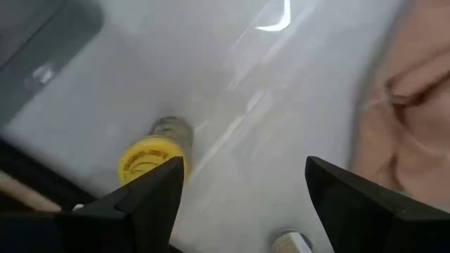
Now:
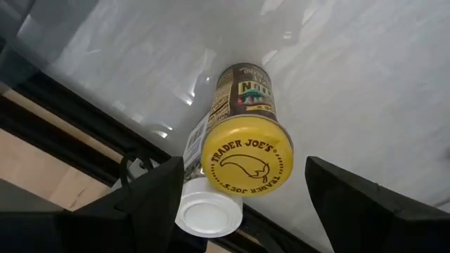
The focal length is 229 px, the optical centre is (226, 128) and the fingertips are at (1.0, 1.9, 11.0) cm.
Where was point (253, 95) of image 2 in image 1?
[164, 130]
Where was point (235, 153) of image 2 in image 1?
[140, 161]
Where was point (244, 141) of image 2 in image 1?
[147, 151]
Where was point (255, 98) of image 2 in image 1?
[165, 131]
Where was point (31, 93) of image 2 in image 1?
out of view
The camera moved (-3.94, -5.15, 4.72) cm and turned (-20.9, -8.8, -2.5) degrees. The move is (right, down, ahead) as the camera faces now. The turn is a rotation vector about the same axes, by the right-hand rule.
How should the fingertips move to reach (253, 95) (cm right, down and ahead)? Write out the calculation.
Same point in image 1: (164, 130)
Lens distortion: small
Corrected for the turn = (164, 130) rotated by (20.9, 8.8, 2.5) degrees = (200, 42)
Disparity in x = 200 - 253 = -53 px
Pixels from centre = 200 - 226 = -26 px
Depth = (focal length * move right - pixels from centre * move ahead) / disparity = (229 * (-3.94) - (-26) * 4.72) / (-53) = (-902.26 - (-122.72)) / (-53) = -779.54 / (-53) = 14.7 cm
Right of the camera = (x - centre x) * depth / focal length = (253 - 226) * 14.7 / 229 = 1.7 cm
Down from the camera = (y - centre y) * depth / focal length = (95 - 128) * 14.7 / 229 = -2.1 cm
Offset = (right, down, depth) - fingertips = (1.7, -2.1, 14.7) - (1.0, 1.9, 11.0) = (0.7, -4.0, 3.7) cm
Would closing now pinch that exact spot? no
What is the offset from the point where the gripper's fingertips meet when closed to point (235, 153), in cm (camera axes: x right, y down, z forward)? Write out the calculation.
Same point in image 1: (140, 161)
Lens distortion: small
Corrected for the turn = (140, 161) rotated by (20.9, 8.8, 2.5) degrees = (178, 74)
Disparity in y = 74 - 153 = -79 px
Pixels from centre = 74 - 128 = -54 px
Depth = (focal length * move down - pixels from centre * move ahead) / disparity = (229 * (-5.15) - (-54) * 4.72) / (-79) = (-1179.35 - (-254.88)) / (-79) = -924.47 / (-79) = 11.7 cm
Right of the camera = (x - centre x) * depth / focal length = (235 - 226) * 11.7 / 229 = 0.5 cm
Down from the camera = (y - centre y) * depth / focal length = (153 - 128) * 11.7 / 229 = 1.3 cm
Offset = (right, down, depth) - fingertips = (0.5, 1.3, 11.7) - (1.0, 1.9, 11.0) = (-0.5, -0.6, 0.7) cm
Would closing now pinch that exact spot? maybe
